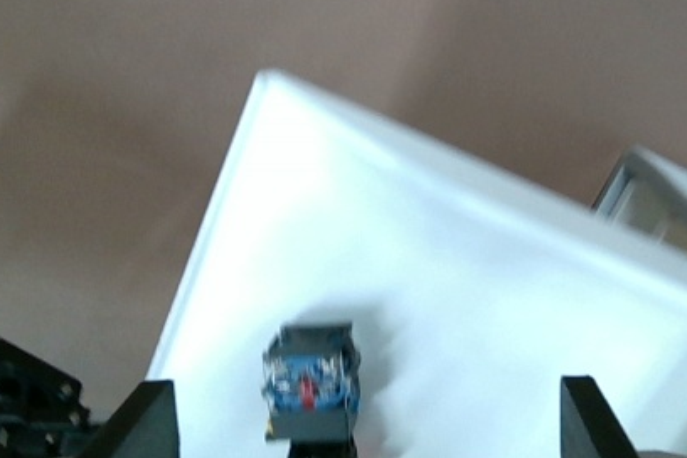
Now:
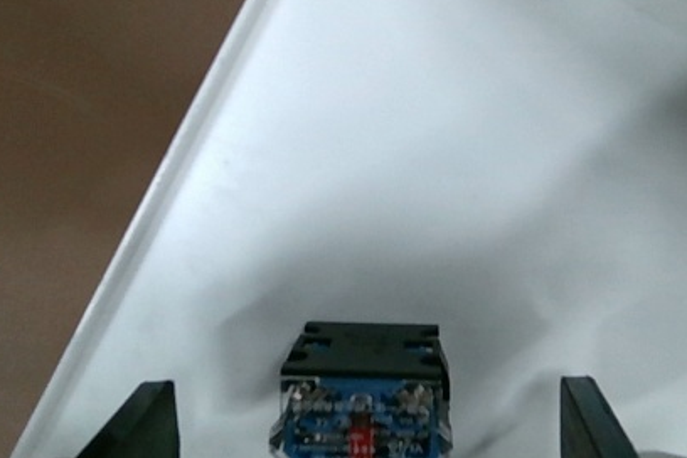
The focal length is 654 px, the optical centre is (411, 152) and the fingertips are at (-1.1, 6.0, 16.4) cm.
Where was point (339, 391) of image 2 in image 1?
[293, 363]
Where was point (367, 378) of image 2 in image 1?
[308, 355]
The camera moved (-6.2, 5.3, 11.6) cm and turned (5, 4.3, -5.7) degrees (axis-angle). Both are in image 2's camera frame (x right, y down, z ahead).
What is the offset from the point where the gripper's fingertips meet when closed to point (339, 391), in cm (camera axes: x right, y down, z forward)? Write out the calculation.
Match in image 1: (293, 363)
Lens distortion: small
With the camera's turn undone = (293, 363) rotated by (-5, -4.3, 5.7) degrees = (212, 416)
Shift in x = 212 - 339 = -127 px
Pixels from centre = 212 - 411 = -199 px
Depth = (focal length * move right - pixels from centre * move ahead) / shift = (654 * (-6.2) - (-199) * 11.6) / (-127) = (-4054.8 - (-2308.4)) / (-127) = -1746.4 / (-127) = 13.8 cm
Right of the camera = (x - centre x) * depth / focal length = (339 - 411) * 13.8 / 654 = -1.5 cm
Down from the camera = (y - centre y) * depth / focal length = (391 - 152) * 13.8 / 654 = 5.0 cm
Offset = (right, down, depth) - fingertips = (-1.5, 5.0, 13.8) - (-1.1, 6.0, 16.4) = (-0.4, -1.0, -2.6) cm
Is that point where the fingertips would close? maybe
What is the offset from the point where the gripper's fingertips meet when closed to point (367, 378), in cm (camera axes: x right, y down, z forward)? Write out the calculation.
Match in image 1: (308, 355)
Lens distortion: small
With the camera's turn undone = (308, 355) rotated by (-5, -4.3, 5.7) degrees = (229, 409)
Shift in x = 229 - 367 = -138 px
Pixels from centre = 229 - 411 = -182 px
Depth = (focal length * move right - pixels from centre * move ahead) / shift = (654 * (-6.2) - (-182) * 11.6) / (-138) = (-4054.8 - (-2111.2)) / (-138) = -1943.6 / (-138) = 14.1 cm
Right of the camera = (x - centre x) * depth / focal length = (367 - 411) * 14.1 / 654 = -0.9 cm
Down from the camera = (y - centre y) * depth / focal length = (378 - 152) * 14.1 / 654 = 4.9 cm
Offset = (right, down, depth) - fingertips = (-0.9, 4.9, 14.1) - (-1.1, 6.0, 16.4) = (0.2, -1.1, -2.3) cm
Is that point where the fingertips would close? maybe
